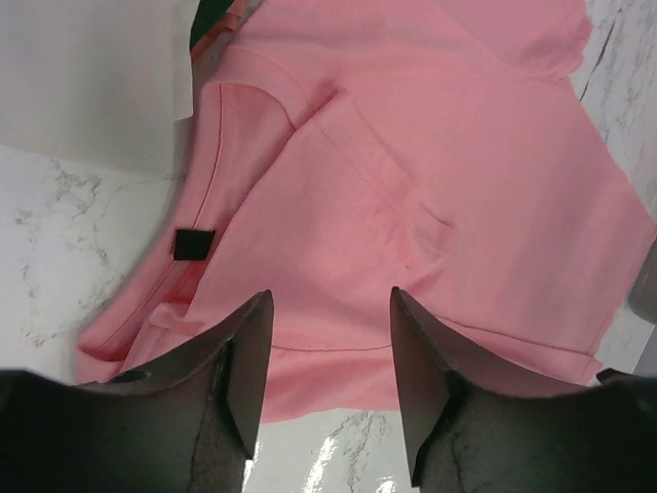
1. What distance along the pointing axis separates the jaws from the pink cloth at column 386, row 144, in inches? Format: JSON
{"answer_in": 5.4}
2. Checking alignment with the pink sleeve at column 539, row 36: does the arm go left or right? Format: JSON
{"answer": "right"}
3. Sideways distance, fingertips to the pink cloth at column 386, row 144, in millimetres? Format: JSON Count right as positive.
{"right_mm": 36}
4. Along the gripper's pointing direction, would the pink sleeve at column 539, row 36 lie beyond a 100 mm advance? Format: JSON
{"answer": true}
